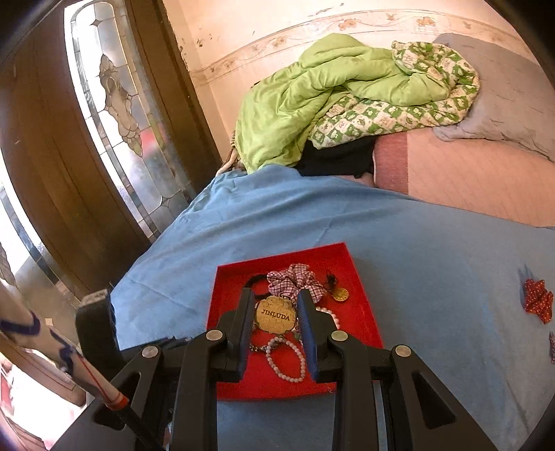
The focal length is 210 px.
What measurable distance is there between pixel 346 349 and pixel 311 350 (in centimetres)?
1.5

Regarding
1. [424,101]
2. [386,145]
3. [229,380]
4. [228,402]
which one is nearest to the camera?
[229,380]

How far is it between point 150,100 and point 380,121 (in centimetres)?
97.6

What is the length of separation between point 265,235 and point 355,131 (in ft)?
1.213

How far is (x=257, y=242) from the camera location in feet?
1.488

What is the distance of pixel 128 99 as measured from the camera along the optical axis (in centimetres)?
63.5

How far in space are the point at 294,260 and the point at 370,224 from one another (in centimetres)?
19.5

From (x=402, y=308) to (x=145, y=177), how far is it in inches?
41.18

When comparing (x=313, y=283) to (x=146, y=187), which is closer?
(x=313, y=283)

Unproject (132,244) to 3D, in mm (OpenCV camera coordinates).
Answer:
(-646, 23, 816)

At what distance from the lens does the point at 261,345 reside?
28.1cm

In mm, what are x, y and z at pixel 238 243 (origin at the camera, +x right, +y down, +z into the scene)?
(-76, 10, 458)

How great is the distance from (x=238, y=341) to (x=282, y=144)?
61.5 cm

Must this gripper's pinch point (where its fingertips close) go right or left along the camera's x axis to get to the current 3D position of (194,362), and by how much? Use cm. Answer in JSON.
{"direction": "left", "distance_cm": 2.9}

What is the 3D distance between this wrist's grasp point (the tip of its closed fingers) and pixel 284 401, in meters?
0.188

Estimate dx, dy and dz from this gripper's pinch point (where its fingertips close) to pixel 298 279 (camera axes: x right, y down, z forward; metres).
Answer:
(0.037, 0.025, 0.195)

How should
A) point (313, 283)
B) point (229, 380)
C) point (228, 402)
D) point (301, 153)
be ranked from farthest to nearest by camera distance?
point (301, 153)
point (313, 283)
point (228, 402)
point (229, 380)

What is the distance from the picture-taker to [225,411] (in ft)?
0.684

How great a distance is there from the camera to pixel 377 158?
1.722 feet

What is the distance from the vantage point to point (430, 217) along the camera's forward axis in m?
0.394

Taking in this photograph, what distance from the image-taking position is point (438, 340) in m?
0.206

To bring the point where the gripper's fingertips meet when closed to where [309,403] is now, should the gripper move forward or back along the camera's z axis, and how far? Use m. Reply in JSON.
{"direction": "forward", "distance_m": 0.074}

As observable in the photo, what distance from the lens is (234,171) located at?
2.483 feet

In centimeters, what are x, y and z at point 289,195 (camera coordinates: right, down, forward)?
(3.9, -11.1, 53.7)

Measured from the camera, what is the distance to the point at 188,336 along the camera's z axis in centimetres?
31.4

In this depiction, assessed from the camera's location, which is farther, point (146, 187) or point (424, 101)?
point (146, 187)
